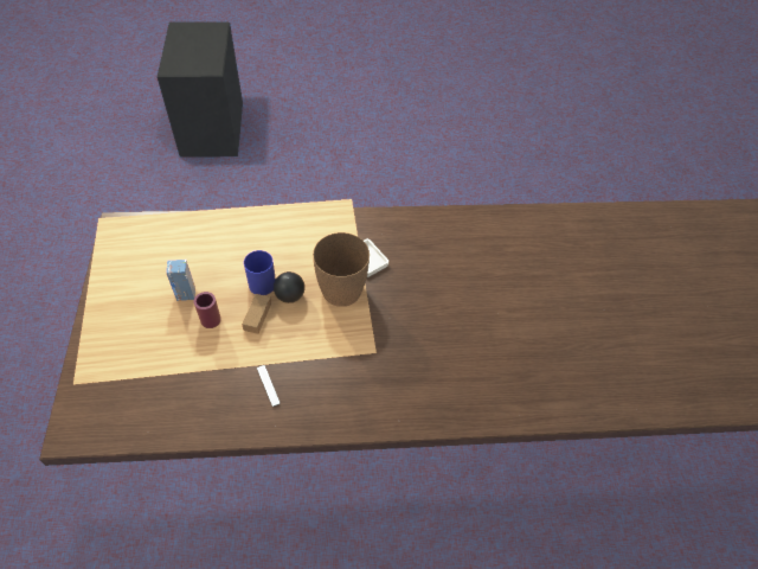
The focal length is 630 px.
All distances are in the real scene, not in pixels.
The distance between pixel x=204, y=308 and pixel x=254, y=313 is 8.8 cm.
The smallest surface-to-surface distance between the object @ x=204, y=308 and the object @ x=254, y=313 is 4.5 cm.
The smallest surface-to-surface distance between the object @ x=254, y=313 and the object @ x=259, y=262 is 1.1 cm.
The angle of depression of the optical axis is 54°.
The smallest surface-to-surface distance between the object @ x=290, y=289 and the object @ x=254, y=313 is 0.9 cm.
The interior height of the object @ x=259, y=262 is 6.5 cm.
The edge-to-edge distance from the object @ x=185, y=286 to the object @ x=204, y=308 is 3.7 cm.
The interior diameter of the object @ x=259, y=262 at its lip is 4.9 cm.
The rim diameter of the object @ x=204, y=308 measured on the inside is 2.8 cm.
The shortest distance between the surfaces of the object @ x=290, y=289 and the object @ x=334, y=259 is 2.4 cm.
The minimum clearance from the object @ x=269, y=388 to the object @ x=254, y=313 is 6.5 cm.
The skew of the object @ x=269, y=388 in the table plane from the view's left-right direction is 65°.
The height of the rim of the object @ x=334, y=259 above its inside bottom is 10.3 cm.
